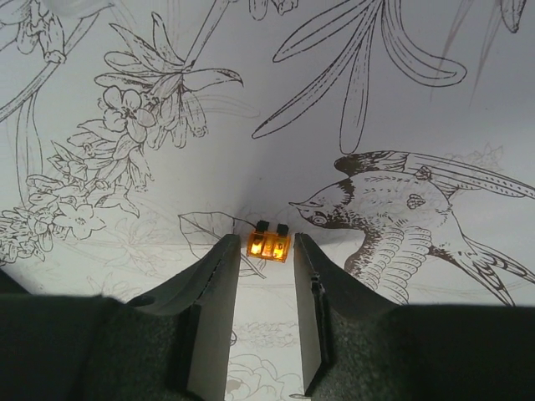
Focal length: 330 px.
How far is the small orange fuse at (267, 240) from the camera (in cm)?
14.5
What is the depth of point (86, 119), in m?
0.128
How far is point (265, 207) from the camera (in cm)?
14.4
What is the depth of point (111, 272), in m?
0.161
